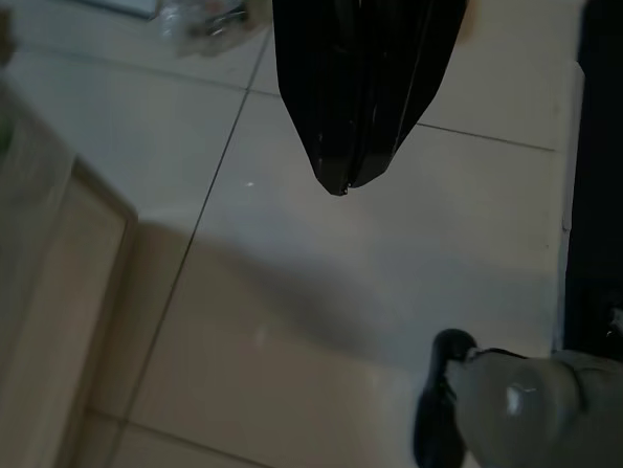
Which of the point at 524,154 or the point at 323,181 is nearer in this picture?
the point at 323,181

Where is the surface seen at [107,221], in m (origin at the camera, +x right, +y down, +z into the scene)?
(-0.267, -0.016, 0.535)

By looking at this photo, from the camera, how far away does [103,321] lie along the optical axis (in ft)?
1.85

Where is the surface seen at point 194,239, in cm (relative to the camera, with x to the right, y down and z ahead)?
(-18.2, 0.8, 63.9)

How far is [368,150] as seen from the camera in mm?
83

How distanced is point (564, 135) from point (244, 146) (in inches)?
20.42

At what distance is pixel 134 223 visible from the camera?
2.052 feet

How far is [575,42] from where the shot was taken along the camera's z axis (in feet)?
2.42

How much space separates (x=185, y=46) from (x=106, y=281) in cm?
45.5

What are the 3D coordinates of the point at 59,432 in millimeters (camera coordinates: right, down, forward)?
(-296, 233, 470)

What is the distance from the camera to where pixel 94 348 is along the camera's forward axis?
1.798 feet

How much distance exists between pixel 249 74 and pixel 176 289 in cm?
39.3

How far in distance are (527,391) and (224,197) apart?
1.663ft

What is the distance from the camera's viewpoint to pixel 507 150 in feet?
2.17

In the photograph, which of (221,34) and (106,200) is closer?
(106,200)

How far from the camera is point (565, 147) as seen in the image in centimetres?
66.0

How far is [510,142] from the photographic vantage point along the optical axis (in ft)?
2.19

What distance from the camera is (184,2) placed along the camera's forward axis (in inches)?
29.93

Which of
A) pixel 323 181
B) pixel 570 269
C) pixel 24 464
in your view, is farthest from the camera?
pixel 570 269

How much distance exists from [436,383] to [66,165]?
19.92 inches

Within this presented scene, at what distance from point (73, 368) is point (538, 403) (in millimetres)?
489

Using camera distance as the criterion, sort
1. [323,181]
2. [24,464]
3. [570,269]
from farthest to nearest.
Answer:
1. [570,269]
2. [24,464]
3. [323,181]
